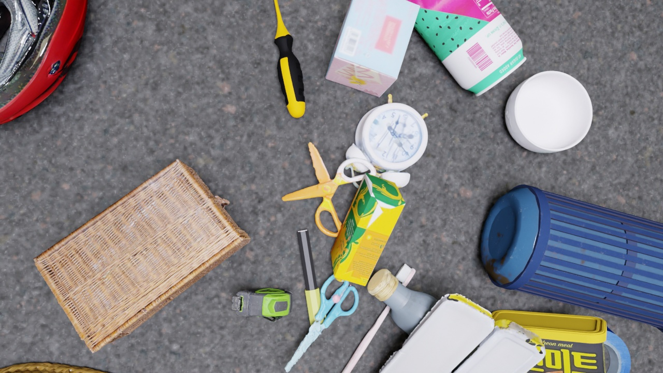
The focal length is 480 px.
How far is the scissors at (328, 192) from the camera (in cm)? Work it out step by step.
Opposite edges: (364, 157), (319, 230)
True size across the line of sight ≈ 10.5 cm
Size in pixels = sqrt((364 - 319)^2 + (230 - 157)^2) = 86 px
Distance = focal length * true size / size in pixels = 480 * 10.5 / 86 = 58.6 cm
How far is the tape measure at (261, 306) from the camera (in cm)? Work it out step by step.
Opposite edges: (232, 299), (291, 307)
True size across the line of sight ≈ 7.1 cm
Size in pixels = sqrt((291 - 232)^2 + (307 - 299)^2) = 60 px
Distance = focal length * true size / size in pixels = 480 * 7.1 / 60 = 56.8 cm
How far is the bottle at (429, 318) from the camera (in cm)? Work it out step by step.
Opposite edges: (368, 283), (493, 328)
True size across the line of sight ≈ 16.1 cm
Size in pixels = sqrt((493 - 368)^2 + (328 - 283)^2) = 133 px
Distance = focal length * true size / size in pixels = 480 * 16.1 / 133 = 58.1 cm
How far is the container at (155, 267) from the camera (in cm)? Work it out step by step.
Opposite edges: (62, 308), (219, 198)
True size across the line of sight ≈ 21.4 cm
Size in pixels = sqrt((219 - 62)^2 + (308 - 198)^2) = 192 px
Distance = focal length * true size / size in pixels = 480 * 21.4 / 192 = 53.5 cm
